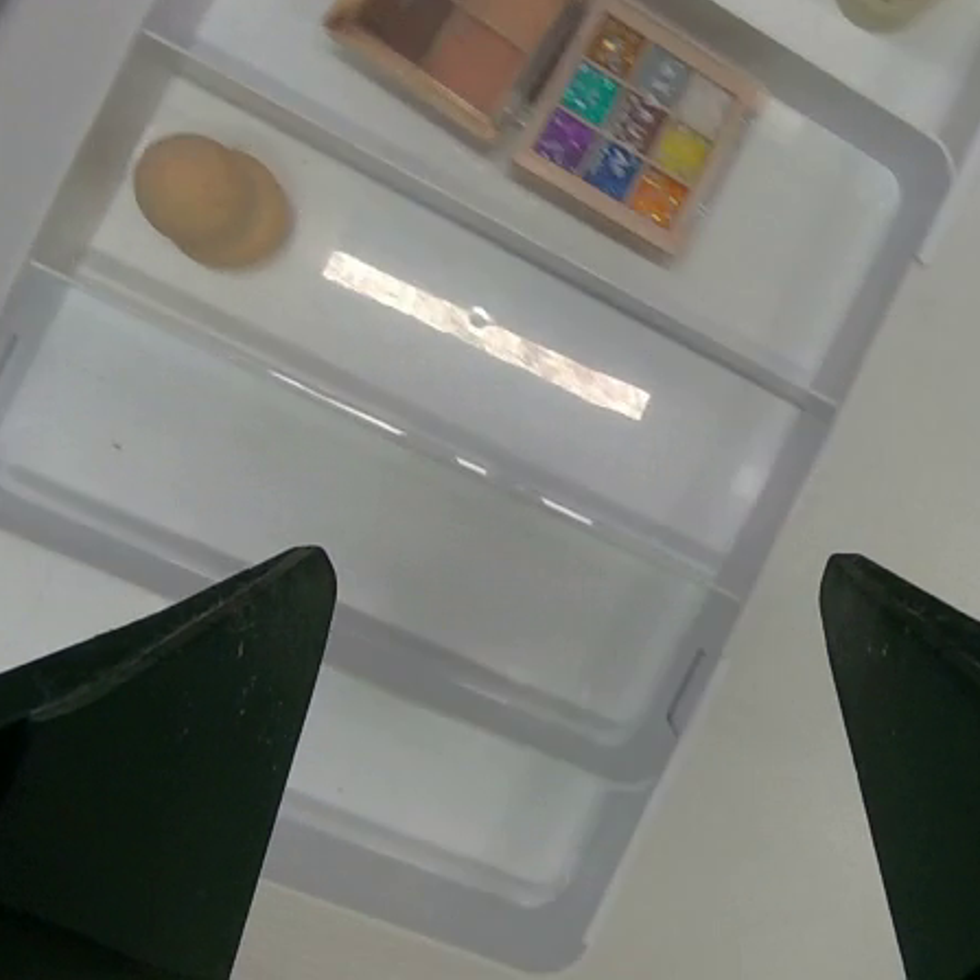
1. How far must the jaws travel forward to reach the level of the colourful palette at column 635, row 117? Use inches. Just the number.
8.1
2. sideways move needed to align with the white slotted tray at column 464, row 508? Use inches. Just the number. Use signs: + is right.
-1.9
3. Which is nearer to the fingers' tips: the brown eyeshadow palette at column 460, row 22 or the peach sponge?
peach sponge
